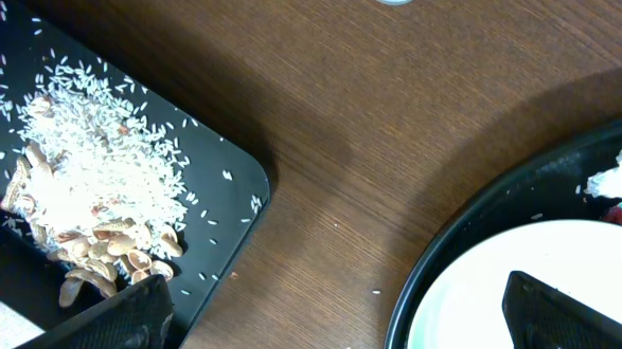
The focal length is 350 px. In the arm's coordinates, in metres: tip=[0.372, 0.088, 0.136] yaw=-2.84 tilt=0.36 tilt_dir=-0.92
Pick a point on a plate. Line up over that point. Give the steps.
Plate: at (599, 260)
Spot straight below the gripper: (364, 194)
Error right in the picture ≈ 0.149 m
Error up in the picture ≈ -0.036 m
Picture right, in the arm's axes = (cos(yaw), sin(yaw)) = (cos(-2.84), sin(-2.84)) = (-0.955, -0.297)
Picture up, in the arm's axes = (-sin(yaw), cos(yaw)) = (0.297, -0.955)
Move = error right × picture right + error up × picture up = 0.149 × (-0.955, -0.297) + (-0.036) × (0.297, -0.955) = (-0.153, -0.010) m
Goal = tip + move = (0.372, 0.088) + (-0.153, -0.010) = (0.219, 0.078) m
Length of the move = √((-0.153)² + (-0.010)²) = 0.153 m
Lined up before moving (within 0.02 m)? 0.153 ≥ 0.02, so no
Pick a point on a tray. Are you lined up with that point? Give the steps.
Tray: at (32, 279)
Spot straight below the gripper: (364, 194)
Error right in the picture ≈ -0.244 m
Error up in the picture ≈ -0.070 m
Picture right, in the arm's axes = (cos(yaw), sin(yaw)) = (cos(-2.84), sin(-2.84)) = (-0.955, -0.297)
Picture up, in the arm's axes = (-sin(yaw), cos(yaw)) = (0.297, -0.955)
Move = error right × picture right + error up × picture up = -0.244 × (-0.955, -0.297) + (-0.070) × (0.297, -0.955) = (0.212, 0.139) m
Goal = tip + move = (0.372, 0.088) + (0.212, 0.139) = (0.584, 0.227) m
Length of the move = √(0.212² + 0.139²) = 0.254 m
Lined up (within 0.02 m)? 0.254 ≥ 0.02, so no
